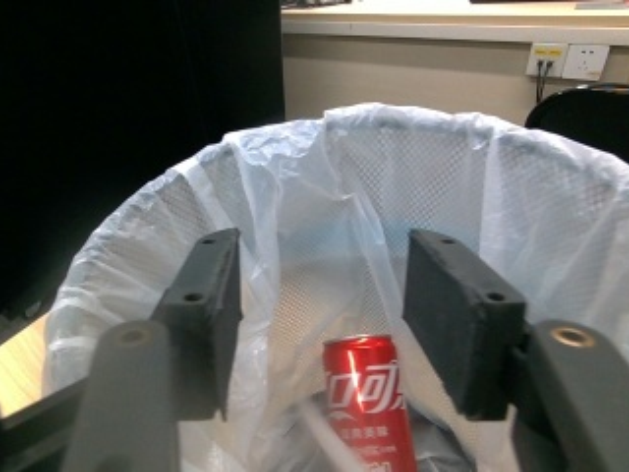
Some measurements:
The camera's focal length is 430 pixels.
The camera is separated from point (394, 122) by 26 centimeters.
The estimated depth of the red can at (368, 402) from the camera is 30 centimeters.
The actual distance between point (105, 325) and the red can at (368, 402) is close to 20 centimeters.
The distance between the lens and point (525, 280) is 24 centimeters.
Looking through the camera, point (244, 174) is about 24 centimeters away.
